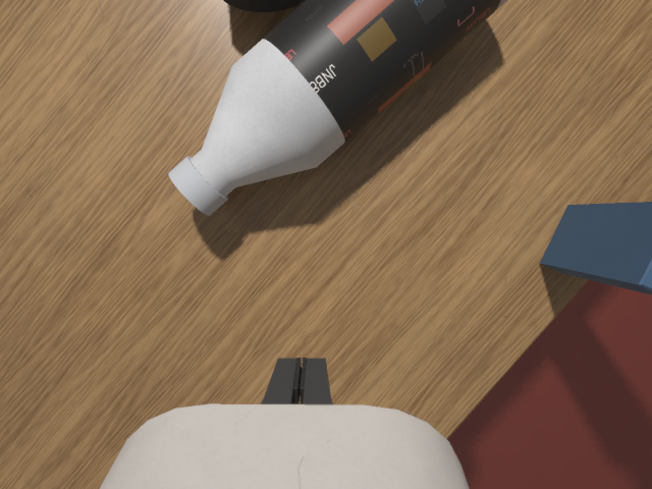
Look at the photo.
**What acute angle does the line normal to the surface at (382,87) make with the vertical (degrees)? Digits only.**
54

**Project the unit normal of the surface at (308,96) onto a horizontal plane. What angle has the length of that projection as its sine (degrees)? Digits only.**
16

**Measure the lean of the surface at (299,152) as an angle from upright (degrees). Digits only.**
35

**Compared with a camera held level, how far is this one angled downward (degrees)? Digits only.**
86

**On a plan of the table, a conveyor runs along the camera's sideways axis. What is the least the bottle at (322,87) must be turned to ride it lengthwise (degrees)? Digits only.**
41

